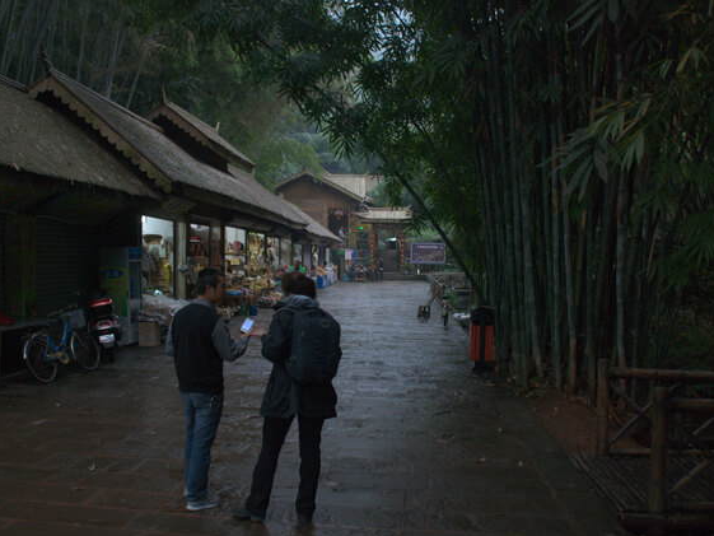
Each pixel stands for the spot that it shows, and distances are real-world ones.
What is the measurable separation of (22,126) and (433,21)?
499cm

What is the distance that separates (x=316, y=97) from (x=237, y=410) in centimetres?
457

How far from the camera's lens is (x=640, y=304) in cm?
508

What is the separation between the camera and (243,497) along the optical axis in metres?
3.67

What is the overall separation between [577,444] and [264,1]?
6.61m

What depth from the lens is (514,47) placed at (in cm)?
572

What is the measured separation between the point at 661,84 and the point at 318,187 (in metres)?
29.7

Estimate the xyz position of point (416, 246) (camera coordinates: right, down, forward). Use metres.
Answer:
(2.15, -0.78, 21.02)

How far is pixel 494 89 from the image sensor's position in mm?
6014

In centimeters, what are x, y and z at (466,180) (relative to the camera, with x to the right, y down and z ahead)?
(153, -123, 815)

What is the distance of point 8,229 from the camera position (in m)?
7.31

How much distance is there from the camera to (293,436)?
16.3 feet

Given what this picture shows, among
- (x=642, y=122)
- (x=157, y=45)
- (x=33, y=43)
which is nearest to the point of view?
(x=642, y=122)

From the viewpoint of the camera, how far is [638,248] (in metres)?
4.84

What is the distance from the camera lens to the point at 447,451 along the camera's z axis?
15.0 ft

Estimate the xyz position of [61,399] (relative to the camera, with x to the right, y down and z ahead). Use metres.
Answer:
(-3.01, 1.34, 6.09)

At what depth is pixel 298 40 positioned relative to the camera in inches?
317

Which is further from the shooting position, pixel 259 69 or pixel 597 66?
pixel 259 69

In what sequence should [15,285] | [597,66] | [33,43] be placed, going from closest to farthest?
1. [597,66]
2. [15,285]
3. [33,43]

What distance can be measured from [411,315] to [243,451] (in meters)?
10.4

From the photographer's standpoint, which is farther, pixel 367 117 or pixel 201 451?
pixel 367 117

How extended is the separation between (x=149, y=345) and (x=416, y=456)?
6303 mm

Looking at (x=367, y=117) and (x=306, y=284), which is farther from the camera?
(x=367, y=117)
